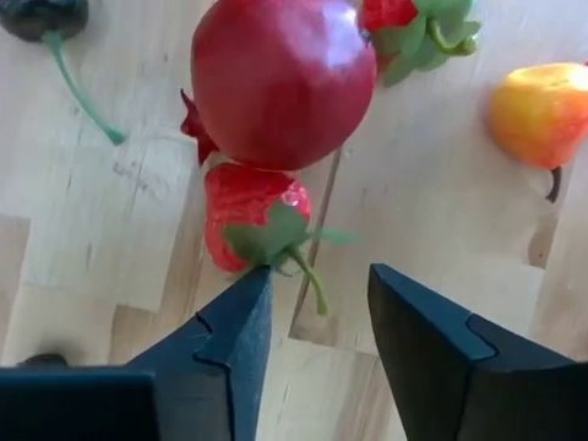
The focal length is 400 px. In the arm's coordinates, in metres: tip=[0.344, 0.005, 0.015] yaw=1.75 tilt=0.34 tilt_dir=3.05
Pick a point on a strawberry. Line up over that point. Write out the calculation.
Strawberry: pixel (254, 227)
Spot straight below the gripper: (314, 272)
Error right in the picture ≈ -0.020 m
Error up in the picture ≈ 0.017 m
Picture right, in the arm's axes = (cos(yaw), sin(yaw)) = (cos(1.75), sin(1.75)) = (-0.178, 0.984)
Picture up, in the arm's axes = (-sin(yaw), cos(yaw)) = (-0.984, -0.178)
Move = error right × picture right + error up × picture up = -0.020 × (-0.178, 0.984) + 0.017 × (-0.984, -0.178) = (-0.013, -0.023) m
Goal = tip + move = (0.344, 0.005) + (-0.013, -0.023) = (0.331, -0.018) m
Length of the move = √((-0.013)² + (-0.023)²) = 0.026 m
Lined up to begin with (within 0.02 m)? 0.026 ≥ 0.02, so no
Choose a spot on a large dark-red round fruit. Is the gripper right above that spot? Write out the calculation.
Large dark-red round fruit: pixel (283, 75)
Spot straight below the gripper: (314, 272)
Error right in the picture ≈ -0.014 m
Error up in the picture ≈ 0.049 m
Picture right, in the arm's axes = (cos(yaw), sin(yaw)) = (cos(1.75), sin(1.75)) = (-0.178, 0.984)
Picture up, in the arm's axes = (-sin(yaw), cos(yaw)) = (-0.984, -0.178)
Move = error right × picture right + error up × picture up = -0.014 × (-0.178, 0.984) + 0.049 × (-0.984, -0.178) = (-0.046, -0.022) m
Goal = tip + move = (0.344, 0.005) + (-0.046, -0.022) = (0.298, -0.017) m
Length of the move = √((-0.046)² + (-0.022)²) = 0.051 m
Lined up (within 0.02 m)? 0.051 ≥ 0.02, so no
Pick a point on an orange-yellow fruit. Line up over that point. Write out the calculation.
Orange-yellow fruit: pixel (548, 110)
Spot straight below the gripper: (314, 272)
Error right in the picture ≈ 0.065 m
Error up in the picture ≈ 0.050 m
Picture right, in the arm's axes = (cos(yaw), sin(yaw)) = (cos(1.75), sin(1.75)) = (-0.178, 0.984)
Picture up, in the arm's axes = (-sin(yaw), cos(yaw)) = (-0.984, -0.178)
Move = error right × picture right + error up × picture up = 0.065 × (-0.178, 0.984) + 0.050 × (-0.984, -0.178) = (-0.061, 0.055) m
Goal = tip + move = (0.344, 0.005) + (-0.061, 0.055) = (0.283, 0.060) m
Length of the move = √((-0.061)² + 0.055²) = 0.082 m
Lined up to begin with (within 0.02 m)? 0.082 ≥ 0.02, so no
